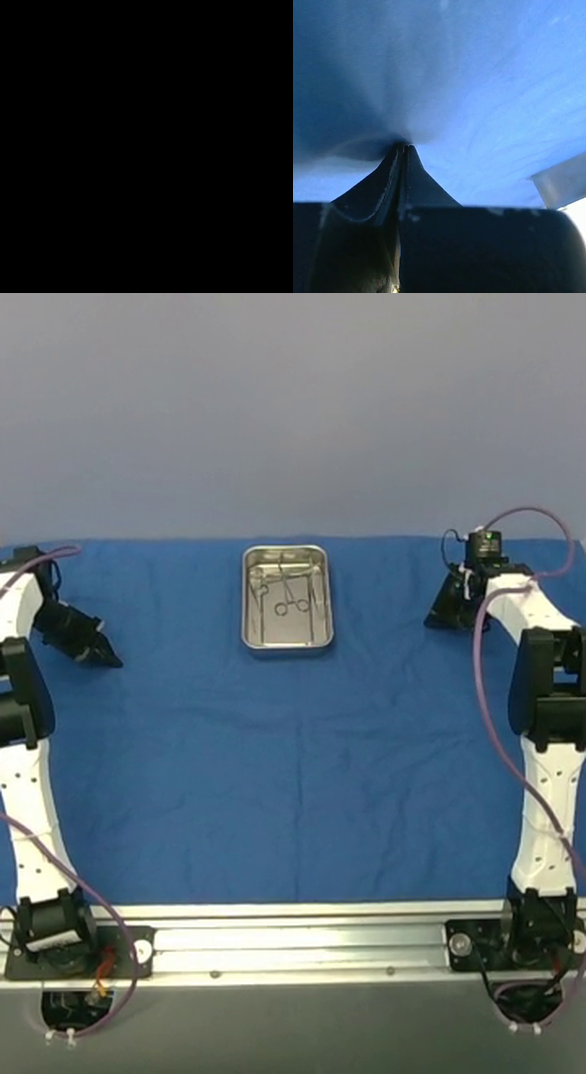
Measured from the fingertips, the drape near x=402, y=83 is 5.6 cm away.
